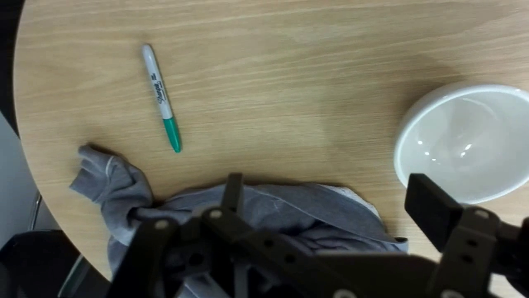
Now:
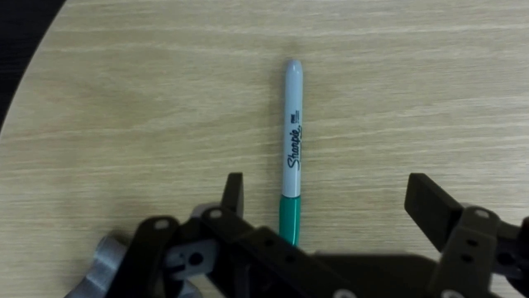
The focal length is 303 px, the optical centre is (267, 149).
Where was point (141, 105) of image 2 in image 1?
[77, 74]
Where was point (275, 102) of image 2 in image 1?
[145, 67]
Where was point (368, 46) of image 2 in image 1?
[183, 33]
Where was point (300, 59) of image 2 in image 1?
[149, 43]
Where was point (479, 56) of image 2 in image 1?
[243, 33]
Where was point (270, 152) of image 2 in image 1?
[152, 95]
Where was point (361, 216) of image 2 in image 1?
[209, 126]
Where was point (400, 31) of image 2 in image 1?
[197, 22]
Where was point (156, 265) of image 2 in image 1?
on the gripper
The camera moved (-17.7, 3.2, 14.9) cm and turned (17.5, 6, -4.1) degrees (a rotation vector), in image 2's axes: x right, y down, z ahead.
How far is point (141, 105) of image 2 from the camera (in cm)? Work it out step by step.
Match in image 1: (77, 74)
Lens distortion: small
With the camera's turn undone = (77, 74) rotated by (-17.5, -6, 4.1) degrees = (40, 151)
Disparity in x = 40 - 141 = -101 px
Pixels from centre = 40 - 267 = -227 px
Depth = (focal length × move right - pixels from centre × move ahead) / disparity = (303 × (-17.7) - (-227) × 14.9) / (-101) = (-5363.1 - (-3382.3)) / (-101) = -1980.8 / (-101) = 19.6 cm
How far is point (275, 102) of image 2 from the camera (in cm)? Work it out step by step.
Match in image 1: (145, 67)
Lens distortion: small
With the camera's turn undone = (145, 67) rotated by (-17.5, -6, 4.1) degrees = (115, 150)
Disparity in x = 115 - 275 = -160 px
Pixels from centre = 115 - 267 = -152 px
Depth = (focal length × move right - pixels from centre × move ahead) / disparity = (303 × (-17.7) - (-152) × 14.9) / (-160) = (-5363.1 - (-2264.8)) / (-160) = -3098.3 / (-160) = 19.4 cm
